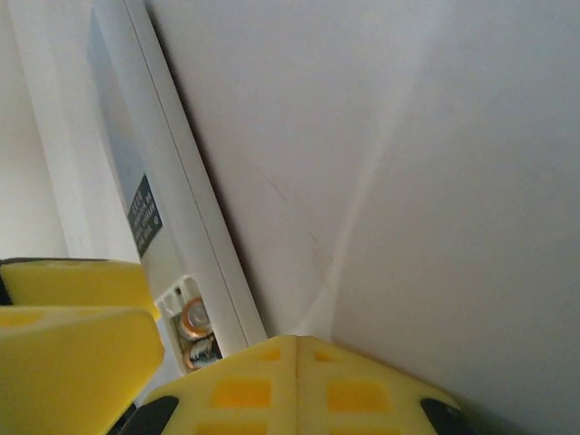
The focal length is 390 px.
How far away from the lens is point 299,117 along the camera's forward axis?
81 mm

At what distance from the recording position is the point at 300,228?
0.293 ft

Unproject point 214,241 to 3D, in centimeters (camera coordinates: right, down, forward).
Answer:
(-2.1, 0.7, 11.0)

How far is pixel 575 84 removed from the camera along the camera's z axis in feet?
0.137

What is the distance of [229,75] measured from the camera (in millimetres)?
100

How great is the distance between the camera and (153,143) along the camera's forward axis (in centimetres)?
11.2

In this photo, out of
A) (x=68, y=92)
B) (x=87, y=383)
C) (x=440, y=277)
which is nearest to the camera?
(x=440, y=277)

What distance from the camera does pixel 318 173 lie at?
0.080 metres

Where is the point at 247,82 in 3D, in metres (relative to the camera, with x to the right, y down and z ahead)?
(-0.010, -0.033, 0.094)

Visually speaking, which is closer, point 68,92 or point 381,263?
point 381,263

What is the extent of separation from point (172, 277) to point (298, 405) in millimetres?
67

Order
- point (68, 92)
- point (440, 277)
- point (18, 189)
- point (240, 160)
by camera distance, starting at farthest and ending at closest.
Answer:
point (18, 189) > point (68, 92) > point (240, 160) > point (440, 277)

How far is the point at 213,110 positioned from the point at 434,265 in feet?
0.252

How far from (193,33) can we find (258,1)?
35 mm

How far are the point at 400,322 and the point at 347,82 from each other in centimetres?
4.4

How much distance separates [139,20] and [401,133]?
0.330ft

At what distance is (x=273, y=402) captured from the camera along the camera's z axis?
62mm

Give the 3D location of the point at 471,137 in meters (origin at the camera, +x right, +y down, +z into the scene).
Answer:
(0.025, -0.011, 0.052)

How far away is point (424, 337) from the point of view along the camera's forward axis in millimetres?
67

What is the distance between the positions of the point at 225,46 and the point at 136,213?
0.063 metres

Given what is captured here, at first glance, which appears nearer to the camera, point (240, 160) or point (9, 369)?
point (9, 369)

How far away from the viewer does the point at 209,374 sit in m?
0.071

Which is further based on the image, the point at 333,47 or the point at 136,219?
the point at 136,219
